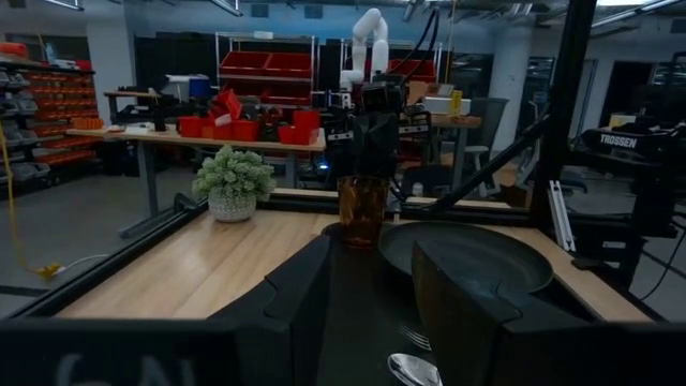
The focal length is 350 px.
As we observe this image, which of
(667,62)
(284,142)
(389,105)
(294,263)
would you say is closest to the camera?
(294,263)

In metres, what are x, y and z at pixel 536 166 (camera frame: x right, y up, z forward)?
(0.415, 0.064, 0.750)

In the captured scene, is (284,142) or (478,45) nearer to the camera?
(284,142)

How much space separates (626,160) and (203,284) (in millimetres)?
849

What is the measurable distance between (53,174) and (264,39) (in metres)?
2.790

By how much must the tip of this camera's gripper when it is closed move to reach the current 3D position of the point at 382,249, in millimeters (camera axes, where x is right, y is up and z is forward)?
(49, -67, 453)

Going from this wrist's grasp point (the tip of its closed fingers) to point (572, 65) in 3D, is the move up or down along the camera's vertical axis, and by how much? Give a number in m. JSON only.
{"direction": "up", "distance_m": 0.273}

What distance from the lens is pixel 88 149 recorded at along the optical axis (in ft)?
13.462

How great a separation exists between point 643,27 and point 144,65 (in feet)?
22.209

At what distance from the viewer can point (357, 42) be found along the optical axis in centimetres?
213.4

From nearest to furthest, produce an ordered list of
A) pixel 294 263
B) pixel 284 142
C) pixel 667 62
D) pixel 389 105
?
1. pixel 294 263
2. pixel 389 105
3. pixel 284 142
4. pixel 667 62

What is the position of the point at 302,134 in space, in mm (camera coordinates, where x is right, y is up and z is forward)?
(-269, 387, 2178)

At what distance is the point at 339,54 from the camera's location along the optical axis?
365.0cm

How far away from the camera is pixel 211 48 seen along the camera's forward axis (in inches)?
184.81

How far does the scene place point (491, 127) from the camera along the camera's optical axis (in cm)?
244.0

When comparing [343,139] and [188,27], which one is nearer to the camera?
[343,139]

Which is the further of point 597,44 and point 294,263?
point 597,44

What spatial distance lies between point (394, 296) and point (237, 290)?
213 mm

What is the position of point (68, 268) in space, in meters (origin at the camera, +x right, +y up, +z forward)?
(-1.748, -0.455, 2.159)

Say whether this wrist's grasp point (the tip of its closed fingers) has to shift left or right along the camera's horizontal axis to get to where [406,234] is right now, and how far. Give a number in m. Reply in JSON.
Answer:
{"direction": "right", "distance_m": 0.099}

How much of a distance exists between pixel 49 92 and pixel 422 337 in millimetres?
4815

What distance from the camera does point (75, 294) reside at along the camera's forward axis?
421 millimetres

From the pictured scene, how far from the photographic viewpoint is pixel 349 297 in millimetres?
462

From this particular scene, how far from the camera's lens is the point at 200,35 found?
4.697m

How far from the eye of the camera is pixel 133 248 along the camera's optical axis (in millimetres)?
536

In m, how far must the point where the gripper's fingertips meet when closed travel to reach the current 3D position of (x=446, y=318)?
0.033

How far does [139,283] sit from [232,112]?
1940 mm
